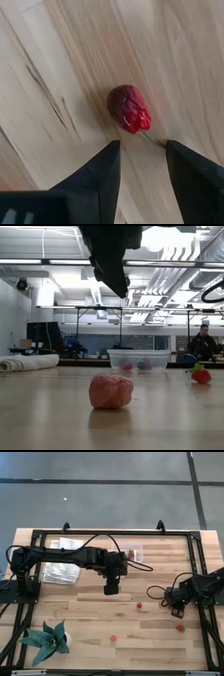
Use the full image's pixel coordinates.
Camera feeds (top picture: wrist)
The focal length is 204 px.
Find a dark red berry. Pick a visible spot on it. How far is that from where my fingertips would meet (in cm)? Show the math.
Where the fingertips would meet: pixel (146, 148), depth ≈ 10.9 cm
Dark red berry: pixel (128, 109), depth ≈ 9.2 cm
Forward = object depth - fingertip depth = 9.2 - 10.9 = -1.7 cm
Right of the fingertips ≈ -1.0 cm
Down from the fingertips ≈ -2.1 cm
Straight-line distance = sqrt(forward^2 + right^2 + down^2) = sqrt((-1.7)^2 + (-1.0)^2 + (-2.1)^2) = 2.9 cm
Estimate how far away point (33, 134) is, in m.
0.10
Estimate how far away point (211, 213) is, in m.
0.06
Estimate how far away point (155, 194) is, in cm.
10.8
